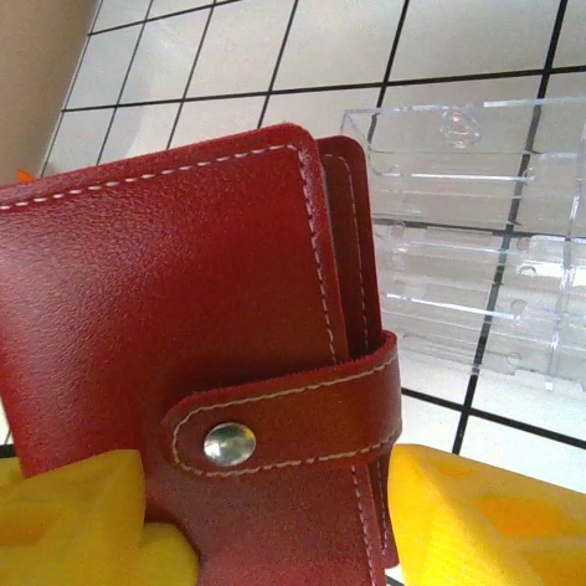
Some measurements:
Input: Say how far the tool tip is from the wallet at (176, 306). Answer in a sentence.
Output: Right now, the wallet is 1.4 inches from the gripper tips.
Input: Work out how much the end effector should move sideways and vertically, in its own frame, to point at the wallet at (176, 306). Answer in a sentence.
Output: Aligning the claw with the wallet at (176, 306) in the end effector's frame takes 0.6 inches left and 1.2 inches up.
